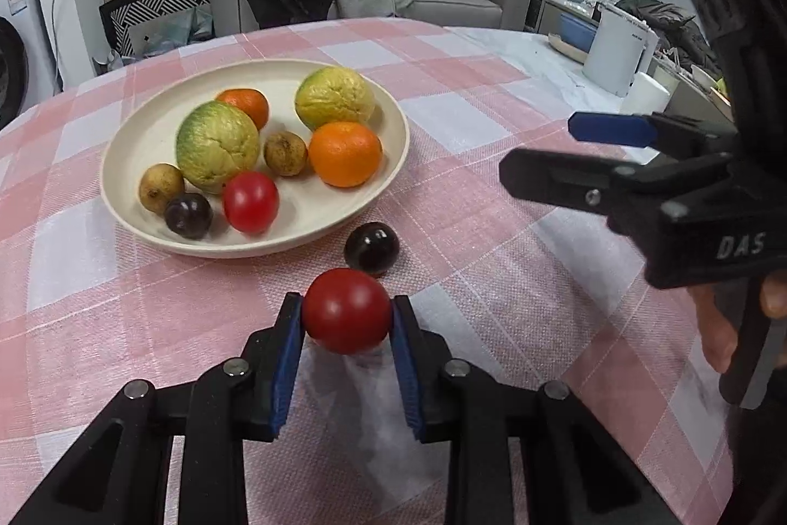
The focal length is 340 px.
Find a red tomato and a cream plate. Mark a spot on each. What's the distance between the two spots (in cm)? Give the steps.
Red tomato: pixel (348, 306), depth ~ 10.3 cm
Cream plate: pixel (314, 208), depth ~ 17.8 cm
Gap in the image plane ~ 3.7 cm
Depth gap = 17.8 - 10.3 = 7.5 cm
Total distance = sqrt(gap in the image plane**2 + depth gap**2) = sqrt(3.7**2 + 7.5**2) = 8.4 cm
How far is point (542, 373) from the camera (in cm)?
12.2
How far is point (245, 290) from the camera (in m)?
0.147
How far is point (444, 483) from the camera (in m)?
0.093
